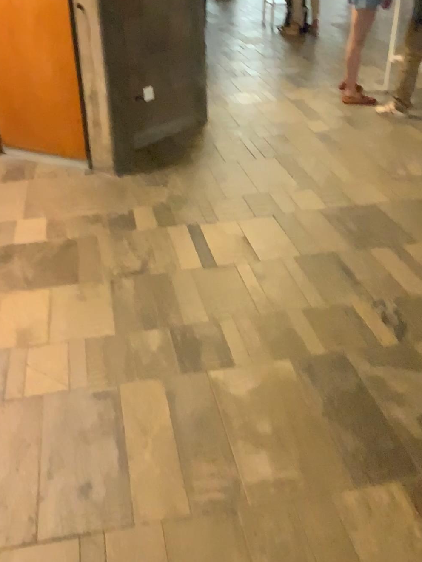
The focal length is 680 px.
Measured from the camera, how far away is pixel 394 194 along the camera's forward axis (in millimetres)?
3879

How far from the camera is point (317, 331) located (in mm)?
2659

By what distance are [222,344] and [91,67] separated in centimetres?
215

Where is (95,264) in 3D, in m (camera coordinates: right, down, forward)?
(-0.55, -0.08, 3.21)

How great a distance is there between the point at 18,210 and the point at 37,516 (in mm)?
2268

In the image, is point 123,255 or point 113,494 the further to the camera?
point 123,255

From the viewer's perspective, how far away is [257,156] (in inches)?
178

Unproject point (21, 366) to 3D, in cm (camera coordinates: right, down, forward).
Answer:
(-69, 31, 249)

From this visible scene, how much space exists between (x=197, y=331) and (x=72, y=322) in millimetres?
511

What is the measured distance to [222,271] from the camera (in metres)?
3.12

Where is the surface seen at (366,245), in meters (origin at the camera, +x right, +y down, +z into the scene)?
(0.76, -0.17, 3.31)

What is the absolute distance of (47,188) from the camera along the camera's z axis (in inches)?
161

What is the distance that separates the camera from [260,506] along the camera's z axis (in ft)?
6.25

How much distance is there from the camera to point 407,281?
9.79 feet

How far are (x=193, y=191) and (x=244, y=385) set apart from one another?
189 cm

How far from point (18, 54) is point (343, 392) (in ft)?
9.96

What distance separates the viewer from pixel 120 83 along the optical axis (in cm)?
420

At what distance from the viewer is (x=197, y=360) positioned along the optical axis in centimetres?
251

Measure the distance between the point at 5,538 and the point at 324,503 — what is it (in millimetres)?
853
